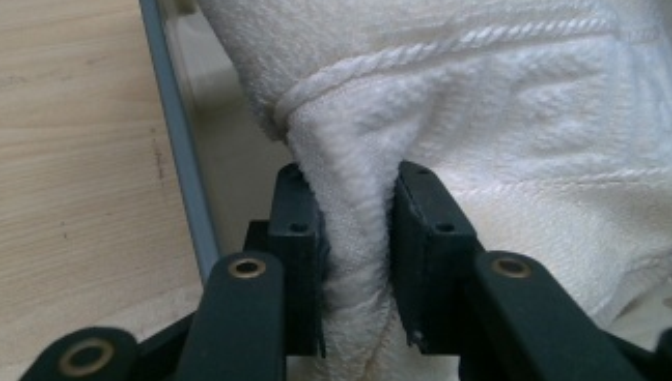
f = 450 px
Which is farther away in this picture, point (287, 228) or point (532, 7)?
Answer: point (532, 7)
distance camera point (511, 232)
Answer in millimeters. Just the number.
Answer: 119
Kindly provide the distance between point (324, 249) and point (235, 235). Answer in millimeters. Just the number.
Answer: 105
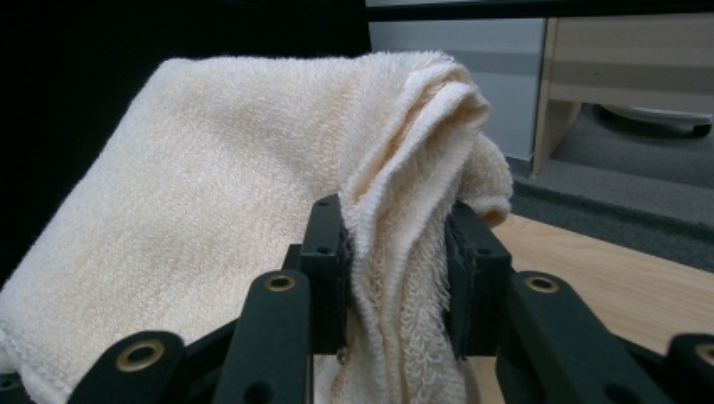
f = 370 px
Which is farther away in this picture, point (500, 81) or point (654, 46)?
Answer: point (500, 81)
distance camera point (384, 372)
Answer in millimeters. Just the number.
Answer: 83
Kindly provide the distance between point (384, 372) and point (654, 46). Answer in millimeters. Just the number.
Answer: 1352
